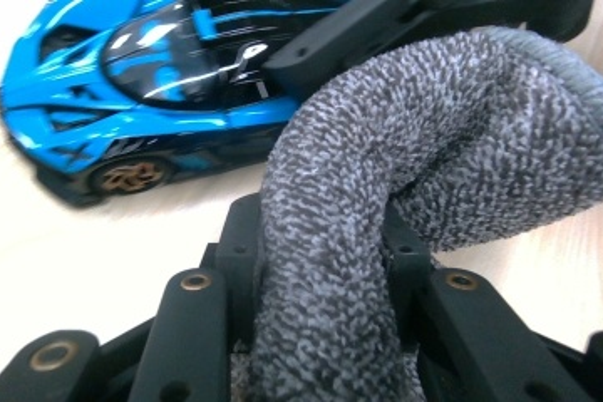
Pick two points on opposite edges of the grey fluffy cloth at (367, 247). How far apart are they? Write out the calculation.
True span ~ 8.8 cm
Opposite edges: (252, 368), (560, 47)
Span in pixels = sqrt((560 - 252)**2 + (368 - 47)**2) = 445 px
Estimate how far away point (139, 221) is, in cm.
11.7
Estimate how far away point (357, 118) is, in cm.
7.6
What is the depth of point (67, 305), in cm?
10.3
